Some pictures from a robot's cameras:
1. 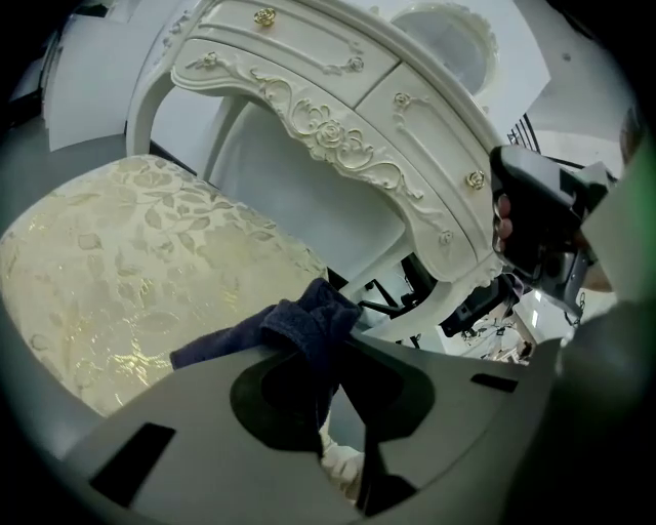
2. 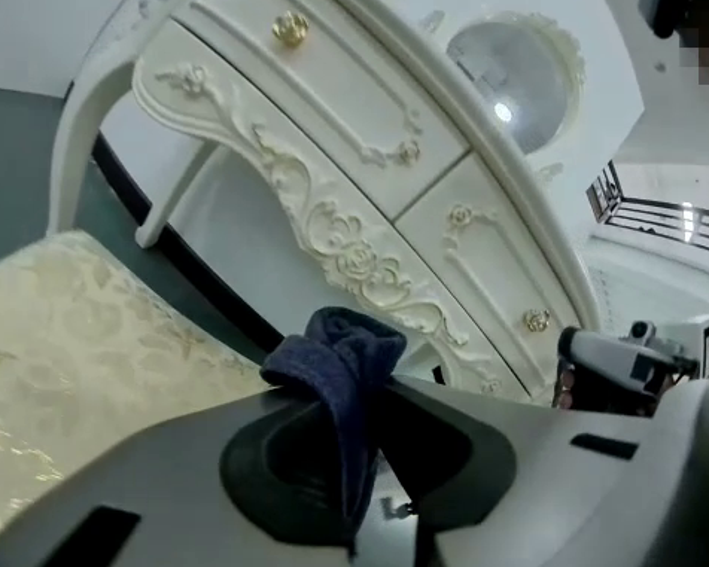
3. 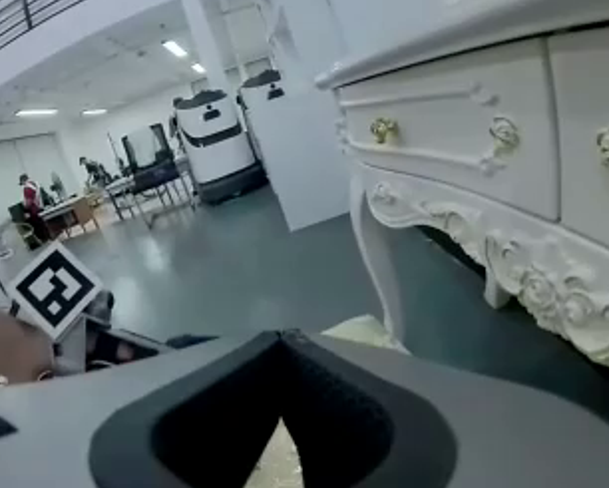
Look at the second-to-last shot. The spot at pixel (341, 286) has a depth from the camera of 247 mm.
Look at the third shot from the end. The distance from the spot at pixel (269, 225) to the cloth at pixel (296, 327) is 151 mm.
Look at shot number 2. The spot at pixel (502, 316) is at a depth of 250 mm.
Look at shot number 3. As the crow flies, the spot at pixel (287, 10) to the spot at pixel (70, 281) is 1705 mm.
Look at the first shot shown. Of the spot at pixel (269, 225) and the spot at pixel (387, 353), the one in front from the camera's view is the spot at pixel (387, 353).
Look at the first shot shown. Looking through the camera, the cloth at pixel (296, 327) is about 83 mm away.
